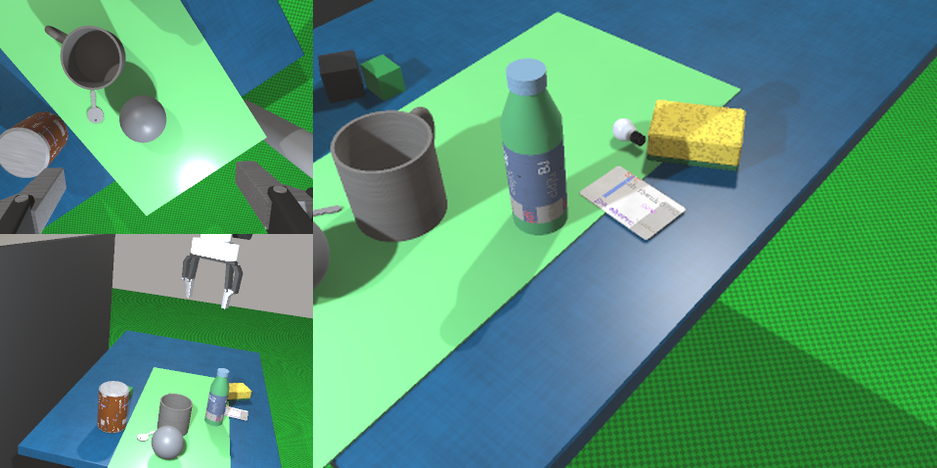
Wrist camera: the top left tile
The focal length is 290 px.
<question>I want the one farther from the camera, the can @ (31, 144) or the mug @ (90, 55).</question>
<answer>mug</answer>
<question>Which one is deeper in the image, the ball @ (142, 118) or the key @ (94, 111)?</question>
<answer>key</answer>
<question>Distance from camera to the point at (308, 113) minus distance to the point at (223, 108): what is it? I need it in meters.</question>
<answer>0.768</answer>
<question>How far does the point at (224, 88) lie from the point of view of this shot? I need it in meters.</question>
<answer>0.493</answer>
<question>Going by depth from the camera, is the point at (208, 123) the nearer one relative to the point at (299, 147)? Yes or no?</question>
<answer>yes</answer>
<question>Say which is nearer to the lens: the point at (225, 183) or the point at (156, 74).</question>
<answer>point at (156, 74)</answer>
